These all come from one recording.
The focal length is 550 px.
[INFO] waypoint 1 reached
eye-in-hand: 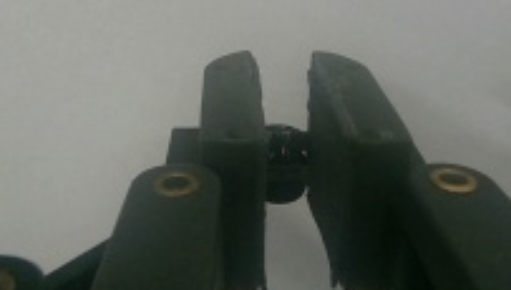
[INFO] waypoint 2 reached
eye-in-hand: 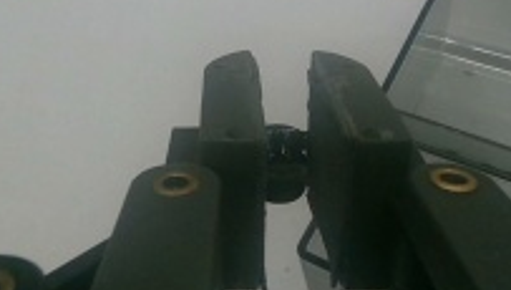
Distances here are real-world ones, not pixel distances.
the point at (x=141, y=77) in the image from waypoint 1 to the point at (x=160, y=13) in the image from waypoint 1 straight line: 1in
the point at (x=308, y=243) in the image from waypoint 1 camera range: 5in
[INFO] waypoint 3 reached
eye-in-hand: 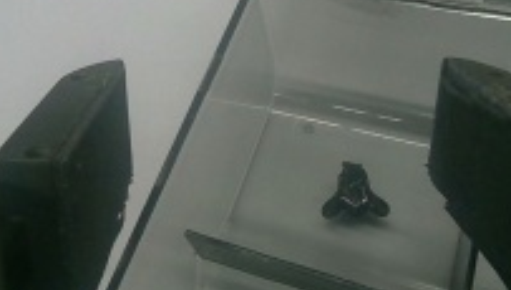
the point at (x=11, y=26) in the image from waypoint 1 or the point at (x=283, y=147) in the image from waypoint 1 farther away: The point at (x=11, y=26) in the image from waypoint 1
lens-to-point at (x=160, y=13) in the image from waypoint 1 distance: 7in
